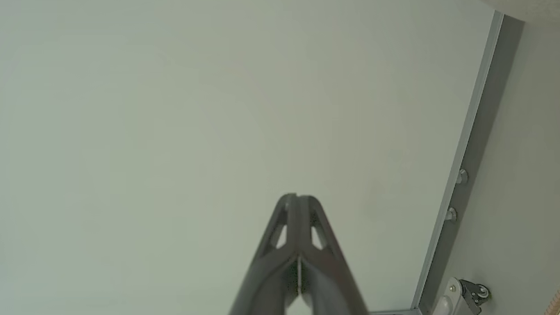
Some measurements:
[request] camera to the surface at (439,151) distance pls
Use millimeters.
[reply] Roughly 716 mm
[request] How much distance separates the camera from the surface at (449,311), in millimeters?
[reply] Roughly 739 mm
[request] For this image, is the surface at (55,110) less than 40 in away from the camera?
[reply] Yes
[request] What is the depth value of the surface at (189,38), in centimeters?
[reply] Roughly 59.4 cm
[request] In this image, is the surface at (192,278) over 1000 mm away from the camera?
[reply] No
